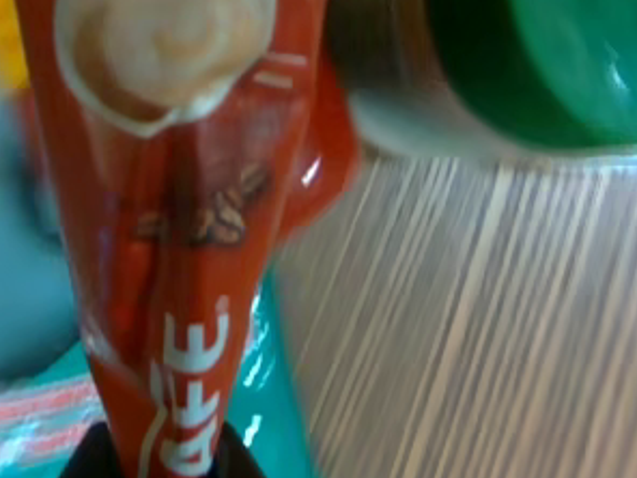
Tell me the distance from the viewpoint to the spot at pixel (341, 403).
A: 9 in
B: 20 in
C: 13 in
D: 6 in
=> A
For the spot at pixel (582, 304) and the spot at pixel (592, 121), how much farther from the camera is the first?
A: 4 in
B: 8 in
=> A
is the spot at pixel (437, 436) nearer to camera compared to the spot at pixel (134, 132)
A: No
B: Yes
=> A
